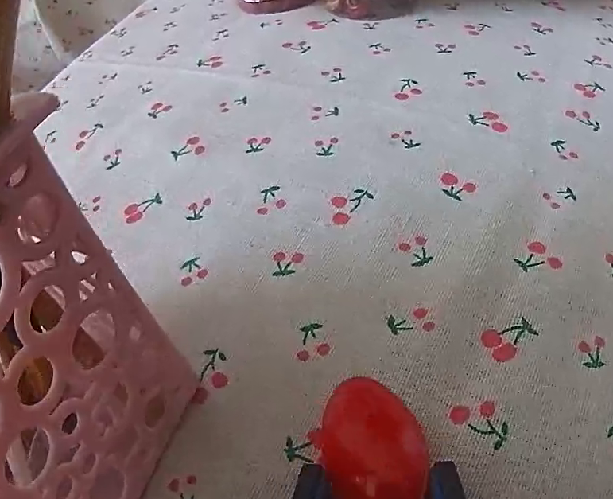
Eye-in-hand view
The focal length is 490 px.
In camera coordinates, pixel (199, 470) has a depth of 125 millimeters.
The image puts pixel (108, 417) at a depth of 106 millimeters.
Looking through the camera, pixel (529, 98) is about 206 millimeters away.
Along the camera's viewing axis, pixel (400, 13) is 266 millimeters out.
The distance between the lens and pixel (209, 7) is 310 millimeters.
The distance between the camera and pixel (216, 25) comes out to 289 millimeters.
